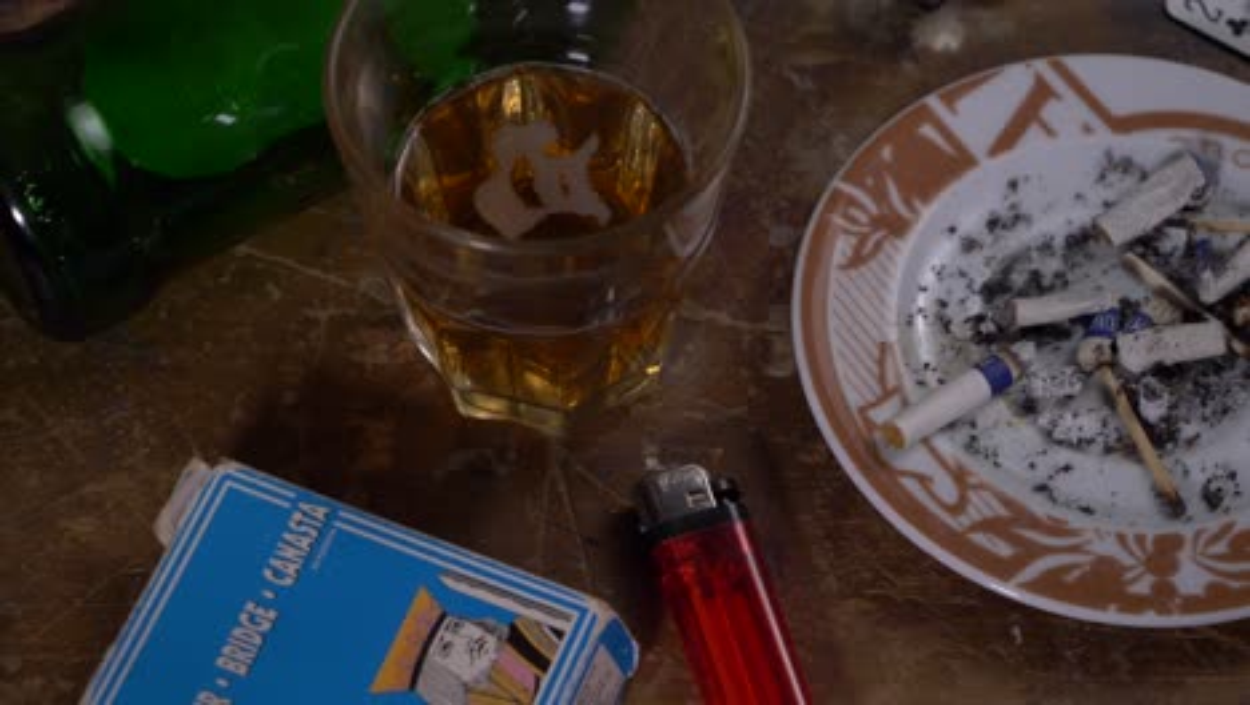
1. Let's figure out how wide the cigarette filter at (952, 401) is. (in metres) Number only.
0.007
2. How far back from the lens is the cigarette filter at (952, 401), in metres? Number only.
0.407
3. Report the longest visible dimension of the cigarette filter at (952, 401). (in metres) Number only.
0.030
